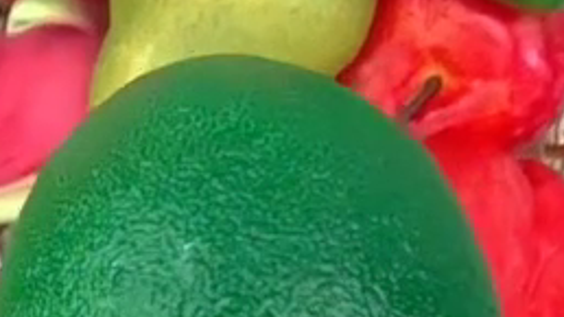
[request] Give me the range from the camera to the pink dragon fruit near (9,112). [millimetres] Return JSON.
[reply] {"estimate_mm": 227}
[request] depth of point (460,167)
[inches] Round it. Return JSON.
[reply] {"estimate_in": 8}
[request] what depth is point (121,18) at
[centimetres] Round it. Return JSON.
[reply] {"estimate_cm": 21}
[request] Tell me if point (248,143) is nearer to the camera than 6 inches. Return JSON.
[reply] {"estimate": true}
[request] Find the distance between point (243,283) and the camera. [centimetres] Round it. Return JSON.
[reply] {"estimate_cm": 8}
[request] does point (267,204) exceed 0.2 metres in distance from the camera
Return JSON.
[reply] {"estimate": false}
